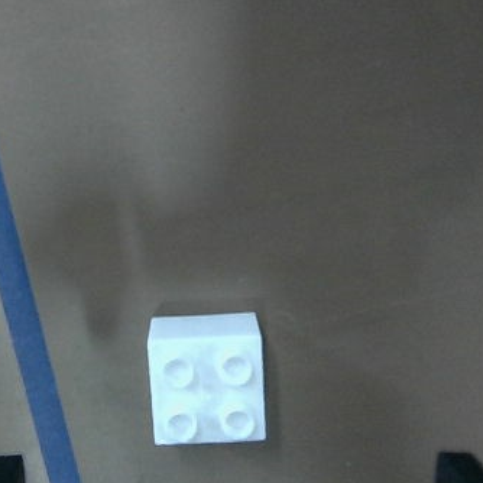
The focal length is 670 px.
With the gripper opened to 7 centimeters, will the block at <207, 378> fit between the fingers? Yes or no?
yes
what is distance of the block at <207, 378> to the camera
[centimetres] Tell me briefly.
Approximately 18.8 centimeters.
